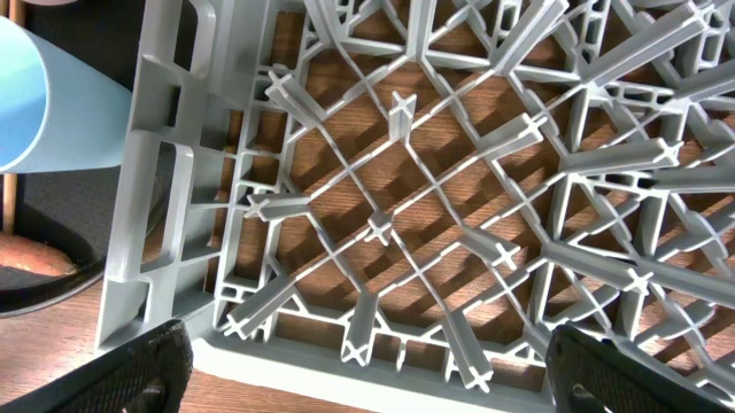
Determine the axial distance between the fingertips and the carrot located at (29,258). 14.8cm
Move the jaws to point at the cup located at (47,109): how far each way? Left: 15.1cm, then up: 4.0cm
Looking at the gripper, is the carrot located at (29,258) off to its left or its right? Left
Please estimate how far the cup located at (47,109) lies ahead of the gripper tips along its pointing axis. 10.6cm
